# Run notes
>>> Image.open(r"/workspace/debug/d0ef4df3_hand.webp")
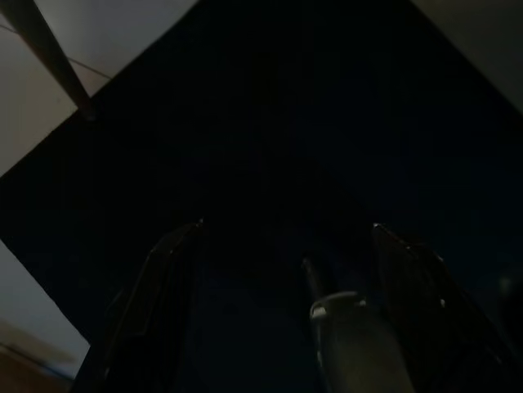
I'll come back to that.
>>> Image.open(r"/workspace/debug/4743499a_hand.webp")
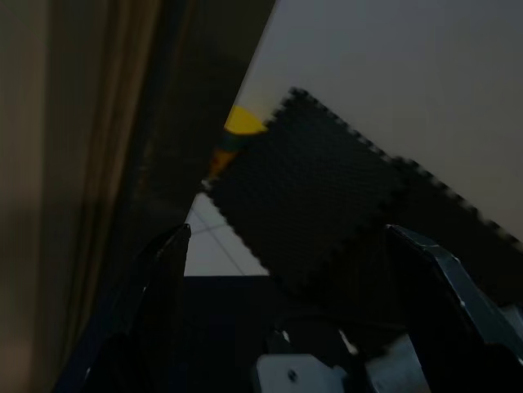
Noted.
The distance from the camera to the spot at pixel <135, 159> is 9.8cm.
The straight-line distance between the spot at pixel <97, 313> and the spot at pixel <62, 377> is 1.3cm.
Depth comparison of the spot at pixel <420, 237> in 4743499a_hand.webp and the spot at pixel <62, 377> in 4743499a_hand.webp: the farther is the spot at pixel <420, 237> in 4743499a_hand.webp.
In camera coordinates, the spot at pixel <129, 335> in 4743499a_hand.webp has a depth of 6.5cm.
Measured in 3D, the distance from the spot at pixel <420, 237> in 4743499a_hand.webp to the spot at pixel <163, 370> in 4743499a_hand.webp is 7.8cm.
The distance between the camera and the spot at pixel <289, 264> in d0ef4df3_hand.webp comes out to 63.7cm.
